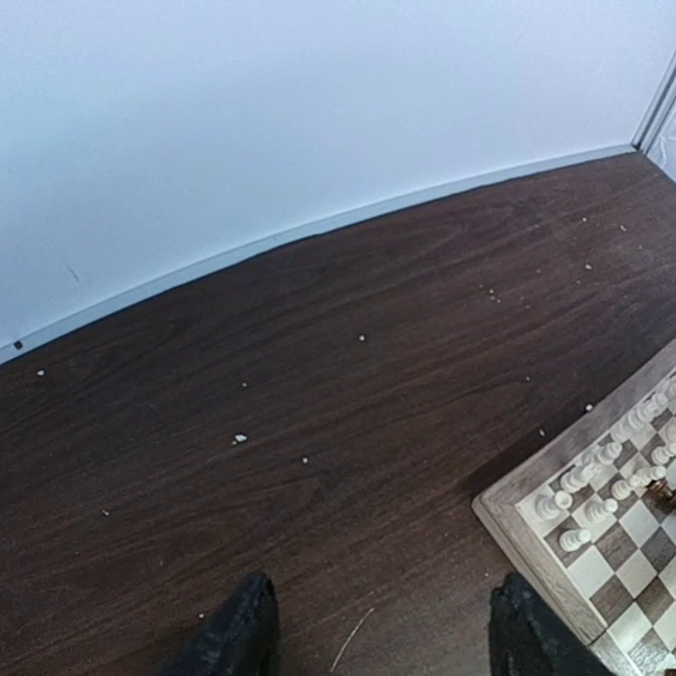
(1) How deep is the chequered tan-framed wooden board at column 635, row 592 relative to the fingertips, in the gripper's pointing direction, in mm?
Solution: 132
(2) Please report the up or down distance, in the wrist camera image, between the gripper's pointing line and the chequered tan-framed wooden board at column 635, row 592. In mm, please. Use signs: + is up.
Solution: -203
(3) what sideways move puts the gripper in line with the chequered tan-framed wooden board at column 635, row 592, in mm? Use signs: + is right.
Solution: 193
